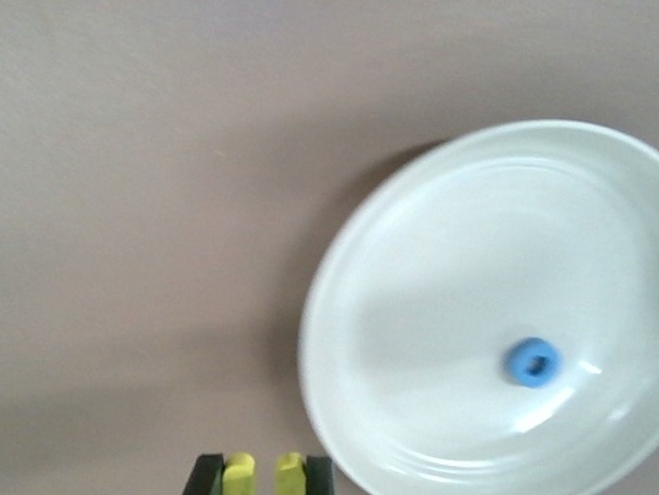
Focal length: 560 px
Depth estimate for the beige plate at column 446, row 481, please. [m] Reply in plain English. The beige plate at column 446, row 481 sits about 0.285 metres away.
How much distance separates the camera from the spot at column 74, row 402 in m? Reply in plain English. I'd say 0.256 metres.
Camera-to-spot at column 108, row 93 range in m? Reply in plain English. About 0.227 metres.
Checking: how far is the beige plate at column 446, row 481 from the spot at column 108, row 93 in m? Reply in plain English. My estimate is 0.243 metres.
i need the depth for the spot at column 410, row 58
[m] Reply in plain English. Maybe 0.242 metres.
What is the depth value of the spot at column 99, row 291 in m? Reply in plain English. That's 0.245 metres.
